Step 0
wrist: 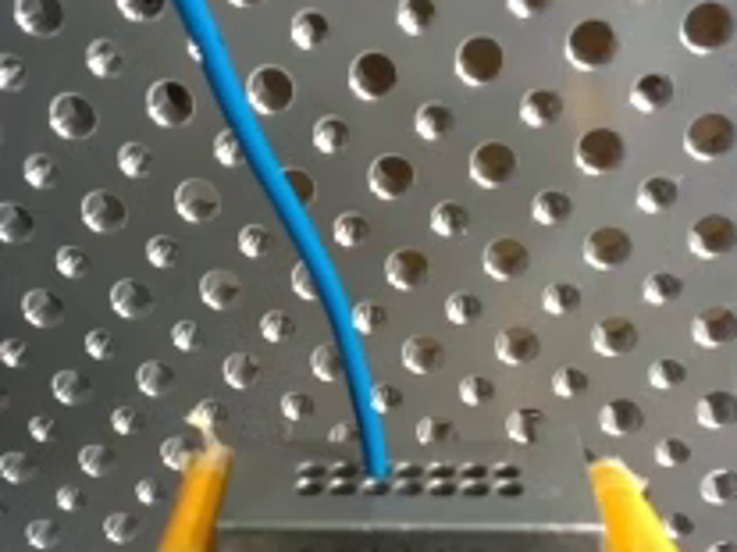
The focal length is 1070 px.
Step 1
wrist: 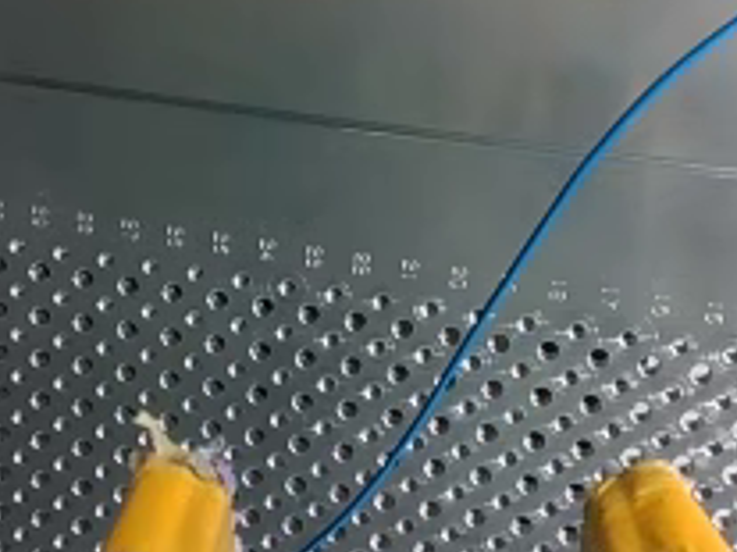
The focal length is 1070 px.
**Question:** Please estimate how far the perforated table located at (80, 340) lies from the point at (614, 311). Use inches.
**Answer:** about 9.0 in

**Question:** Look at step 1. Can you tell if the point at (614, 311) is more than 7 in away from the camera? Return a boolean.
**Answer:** true

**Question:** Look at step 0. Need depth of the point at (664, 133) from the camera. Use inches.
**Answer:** about 7.9 in

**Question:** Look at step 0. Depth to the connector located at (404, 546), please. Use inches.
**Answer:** about 4.8 in

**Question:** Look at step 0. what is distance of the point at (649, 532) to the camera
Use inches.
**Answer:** about 5.0 in

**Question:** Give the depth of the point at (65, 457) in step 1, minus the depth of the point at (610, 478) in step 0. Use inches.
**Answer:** 13.8 in

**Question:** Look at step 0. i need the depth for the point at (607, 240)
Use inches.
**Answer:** about 8.4 in

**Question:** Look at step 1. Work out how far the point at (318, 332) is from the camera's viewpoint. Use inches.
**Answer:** about 17.6 in

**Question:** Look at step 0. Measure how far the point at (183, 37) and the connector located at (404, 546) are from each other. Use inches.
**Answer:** about 4.7 in

